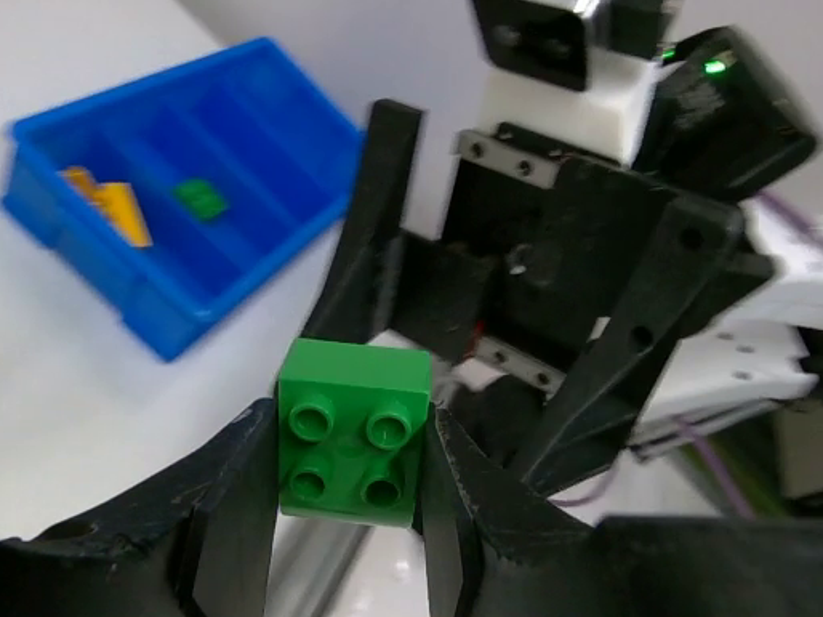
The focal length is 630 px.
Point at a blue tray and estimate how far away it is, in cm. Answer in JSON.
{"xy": [237, 119], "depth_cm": 65.2}
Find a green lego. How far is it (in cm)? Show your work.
Location: (351, 399)
Edges: (341, 519), (359, 345)
Size in the image = sqrt((359 - 341)**2 + (519 - 345)**2) = 175 px
Physical size ~ 4.0 cm
Distance = focal length * physical size / size in the image = 630 * 4.0 / 175 = 14.4 cm
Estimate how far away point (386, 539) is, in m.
0.56
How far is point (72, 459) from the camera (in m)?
0.44
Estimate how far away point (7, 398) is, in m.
0.43
